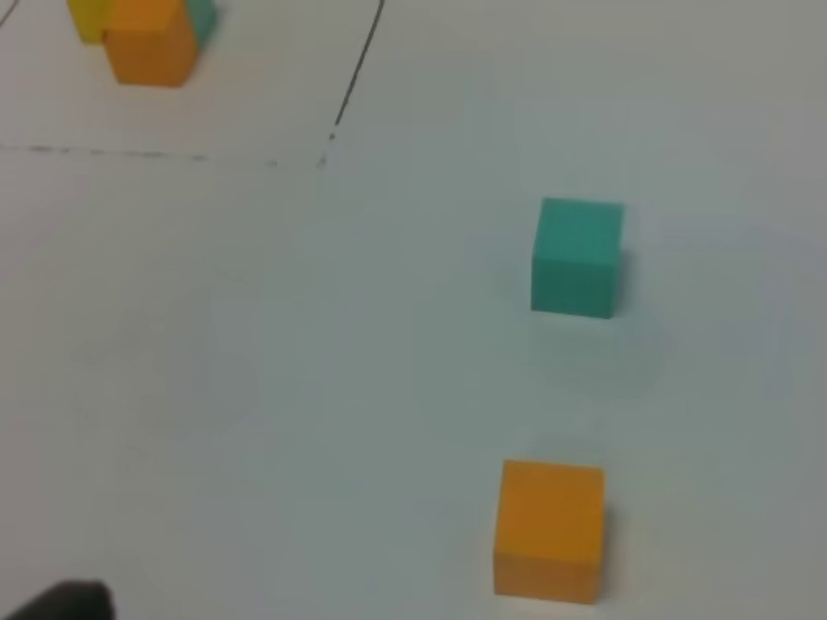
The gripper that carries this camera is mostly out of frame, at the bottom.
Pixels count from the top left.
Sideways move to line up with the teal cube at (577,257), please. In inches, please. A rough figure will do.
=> 2 inches to the right to line up with the teal cube at (577,257).
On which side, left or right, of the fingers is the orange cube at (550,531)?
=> My answer: right.
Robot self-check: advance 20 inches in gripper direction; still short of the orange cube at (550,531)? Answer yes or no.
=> No
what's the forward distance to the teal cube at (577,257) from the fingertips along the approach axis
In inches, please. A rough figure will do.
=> 13 inches in the pointing direction.
